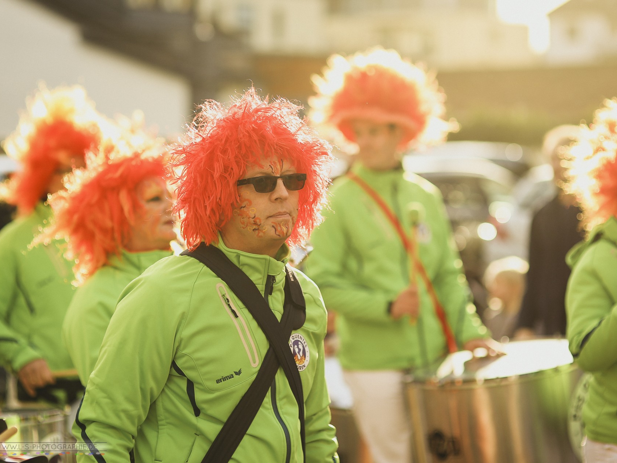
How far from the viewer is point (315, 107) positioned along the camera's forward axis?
9.55 metres

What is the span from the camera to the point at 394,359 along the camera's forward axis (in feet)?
27.2

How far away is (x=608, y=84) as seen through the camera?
231 feet

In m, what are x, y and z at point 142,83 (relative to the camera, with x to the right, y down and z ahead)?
(-3.30, -2.94, 32.43)

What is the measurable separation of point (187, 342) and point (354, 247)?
3.86 meters

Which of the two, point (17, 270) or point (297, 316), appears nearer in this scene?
point (297, 316)

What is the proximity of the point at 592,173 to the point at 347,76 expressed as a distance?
8.15ft

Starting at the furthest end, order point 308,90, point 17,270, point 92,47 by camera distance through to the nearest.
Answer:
point 308,90 > point 92,47 > point 17,270

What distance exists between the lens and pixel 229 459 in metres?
4.61

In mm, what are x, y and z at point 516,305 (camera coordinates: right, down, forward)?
(1705, 605, 13379)

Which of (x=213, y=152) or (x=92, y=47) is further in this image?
(x=92, y=47)

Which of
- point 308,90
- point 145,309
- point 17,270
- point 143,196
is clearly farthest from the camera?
point 308,90

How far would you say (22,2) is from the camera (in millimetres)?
23716

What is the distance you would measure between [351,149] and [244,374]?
4.84 m

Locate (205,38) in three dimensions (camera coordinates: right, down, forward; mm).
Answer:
(-2302, -4294, 36360)

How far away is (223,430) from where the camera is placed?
463 cm

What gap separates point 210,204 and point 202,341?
49 cm

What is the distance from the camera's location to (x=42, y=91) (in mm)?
9378

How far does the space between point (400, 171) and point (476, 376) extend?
1.92 m

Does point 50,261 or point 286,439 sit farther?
point 50,261

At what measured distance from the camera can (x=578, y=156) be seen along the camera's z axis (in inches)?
282

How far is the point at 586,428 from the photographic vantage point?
6.41 m

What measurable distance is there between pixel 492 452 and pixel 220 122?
9.10 ft
